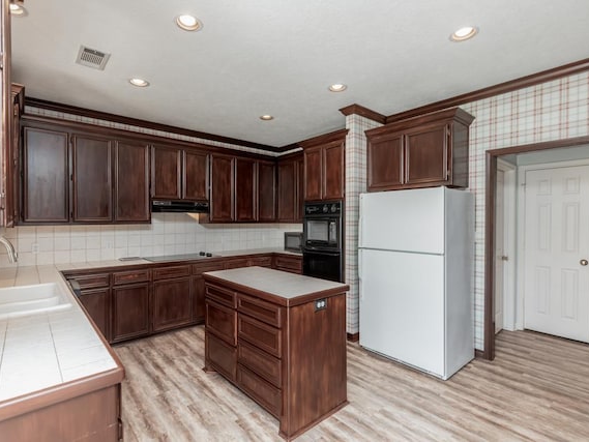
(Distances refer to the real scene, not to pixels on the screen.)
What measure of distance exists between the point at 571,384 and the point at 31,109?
5722 millimetres

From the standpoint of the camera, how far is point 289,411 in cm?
201

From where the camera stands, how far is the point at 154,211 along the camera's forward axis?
3821mm

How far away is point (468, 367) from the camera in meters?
2.99

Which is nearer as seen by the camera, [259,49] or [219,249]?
[259,49]

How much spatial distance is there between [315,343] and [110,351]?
4.30ft

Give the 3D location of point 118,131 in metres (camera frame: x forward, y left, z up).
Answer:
(3.55, 2.01, 1.02)

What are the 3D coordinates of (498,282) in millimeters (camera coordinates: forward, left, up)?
(3925, -2505, -752)

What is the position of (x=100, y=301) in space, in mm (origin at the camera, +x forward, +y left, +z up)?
(3305, 2063, -860)

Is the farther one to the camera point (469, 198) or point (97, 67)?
point (469, 198)

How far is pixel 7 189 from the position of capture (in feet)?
3.51

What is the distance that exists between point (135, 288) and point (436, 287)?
3149mm

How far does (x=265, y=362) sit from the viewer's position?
2.18 metres

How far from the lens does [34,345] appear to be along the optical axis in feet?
4.11

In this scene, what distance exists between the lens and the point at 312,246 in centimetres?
393

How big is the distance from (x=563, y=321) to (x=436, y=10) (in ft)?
12.6

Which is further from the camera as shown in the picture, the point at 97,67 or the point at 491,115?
the point at 491,115

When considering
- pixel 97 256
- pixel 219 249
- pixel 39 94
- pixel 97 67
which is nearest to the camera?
pixel 97 67

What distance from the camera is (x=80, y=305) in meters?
1.87

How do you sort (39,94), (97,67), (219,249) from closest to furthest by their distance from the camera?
(97,67)
(39,94)
(219,249)

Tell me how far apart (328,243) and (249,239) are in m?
1.94

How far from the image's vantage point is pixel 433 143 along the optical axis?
306 cm

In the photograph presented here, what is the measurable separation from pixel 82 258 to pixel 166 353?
1.53m
